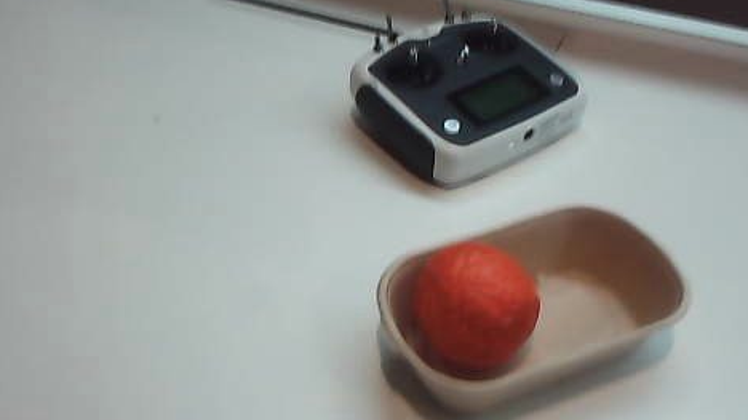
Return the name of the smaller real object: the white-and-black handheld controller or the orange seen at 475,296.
The orange
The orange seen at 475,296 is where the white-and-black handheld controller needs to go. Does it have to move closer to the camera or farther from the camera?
Closer
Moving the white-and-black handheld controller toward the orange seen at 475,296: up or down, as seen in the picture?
Down
